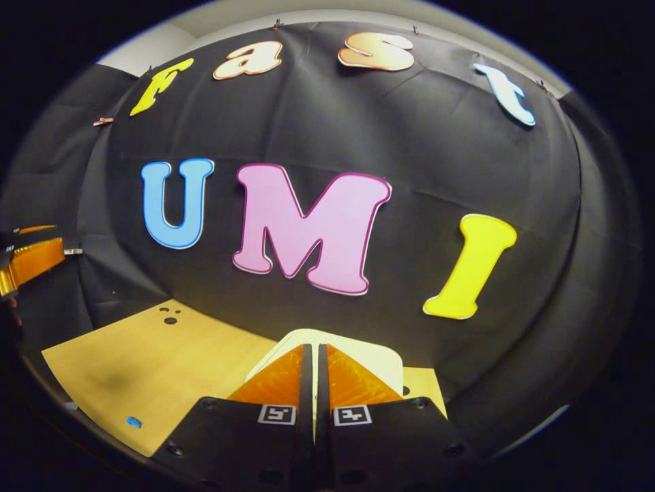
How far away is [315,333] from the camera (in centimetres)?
36.3

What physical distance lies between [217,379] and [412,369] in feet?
2.02

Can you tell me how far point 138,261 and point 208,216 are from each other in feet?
1.64

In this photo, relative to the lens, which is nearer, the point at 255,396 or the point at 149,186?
the point at 255,396

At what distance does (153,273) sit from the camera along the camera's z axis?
0.67 meters

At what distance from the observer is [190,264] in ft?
1.95

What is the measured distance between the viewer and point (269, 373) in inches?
3.62

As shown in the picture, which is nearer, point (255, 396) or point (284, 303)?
point (255, 396)

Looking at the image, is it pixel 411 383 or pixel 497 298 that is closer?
pixel 497 298

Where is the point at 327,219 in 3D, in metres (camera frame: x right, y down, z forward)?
(0.000, -0.063, 0.460)

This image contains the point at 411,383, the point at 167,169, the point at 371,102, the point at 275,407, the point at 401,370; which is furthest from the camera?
the point at 411,383

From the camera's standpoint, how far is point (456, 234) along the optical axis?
410mm

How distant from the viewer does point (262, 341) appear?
26.52 inches

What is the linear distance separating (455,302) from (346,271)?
0.29 meters

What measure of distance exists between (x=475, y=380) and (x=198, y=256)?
3.424 feet

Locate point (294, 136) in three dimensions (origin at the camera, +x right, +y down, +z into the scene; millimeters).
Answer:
(-70, -278, 425)

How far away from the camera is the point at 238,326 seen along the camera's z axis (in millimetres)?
703

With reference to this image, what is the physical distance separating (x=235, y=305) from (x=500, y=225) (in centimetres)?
78.7

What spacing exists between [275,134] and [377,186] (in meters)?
0.27

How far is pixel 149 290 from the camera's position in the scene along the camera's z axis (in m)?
0.71

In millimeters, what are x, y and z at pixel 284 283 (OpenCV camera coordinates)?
(-110, 108, 542)

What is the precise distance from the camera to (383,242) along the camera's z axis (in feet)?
1.49

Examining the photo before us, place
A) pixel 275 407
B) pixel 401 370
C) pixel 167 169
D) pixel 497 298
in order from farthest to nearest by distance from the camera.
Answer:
pixel 167 169 → pixel 497 298 → pixel 401 370 → pixel 275 407
